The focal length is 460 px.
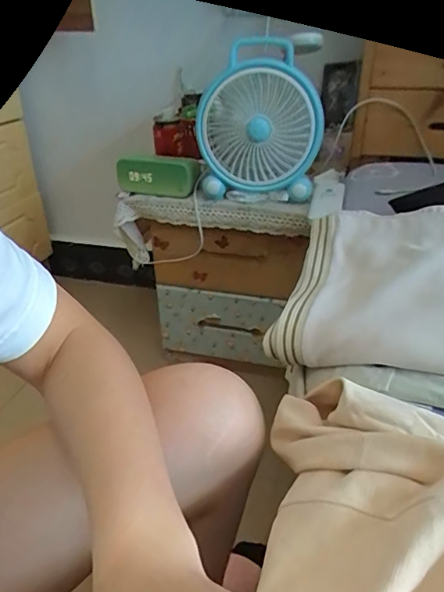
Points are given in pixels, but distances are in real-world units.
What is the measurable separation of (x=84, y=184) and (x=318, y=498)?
1.212m

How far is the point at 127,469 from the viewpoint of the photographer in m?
0.237

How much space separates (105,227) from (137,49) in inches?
18.61

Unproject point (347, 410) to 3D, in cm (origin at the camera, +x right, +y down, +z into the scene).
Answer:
(9.2, 8.4, 33.5)

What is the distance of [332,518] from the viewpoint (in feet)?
0.905

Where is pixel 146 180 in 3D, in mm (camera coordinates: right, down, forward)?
(-138, -213, 841)

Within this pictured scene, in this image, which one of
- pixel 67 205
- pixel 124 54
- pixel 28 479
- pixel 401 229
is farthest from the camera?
pixel 67 205

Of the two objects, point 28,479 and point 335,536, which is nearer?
point 335,536

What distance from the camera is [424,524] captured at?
0.251m

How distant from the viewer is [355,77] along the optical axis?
86.8cm

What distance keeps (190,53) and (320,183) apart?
0.453 m

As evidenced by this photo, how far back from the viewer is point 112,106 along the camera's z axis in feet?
3.980

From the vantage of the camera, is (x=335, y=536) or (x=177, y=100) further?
(x=177, y=100)

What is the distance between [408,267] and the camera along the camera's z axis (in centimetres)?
46.0

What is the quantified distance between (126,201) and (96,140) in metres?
0.507

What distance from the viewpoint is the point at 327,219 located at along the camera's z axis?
53.1 centimetres

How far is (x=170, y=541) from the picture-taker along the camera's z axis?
0.208 metres

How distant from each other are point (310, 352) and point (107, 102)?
1052mm

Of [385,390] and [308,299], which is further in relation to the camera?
[308,299]

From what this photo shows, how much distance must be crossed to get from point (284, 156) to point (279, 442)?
53.0 centimetres

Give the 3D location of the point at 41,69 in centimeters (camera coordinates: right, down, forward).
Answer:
(-50.7, -63.6, 128.3)

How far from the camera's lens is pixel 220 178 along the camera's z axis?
2.641 ft

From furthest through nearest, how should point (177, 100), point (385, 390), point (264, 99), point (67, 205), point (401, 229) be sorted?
point (67, 205) → point (177, 100) → point (264, 99) → point (401, 229) → point (385, 390)
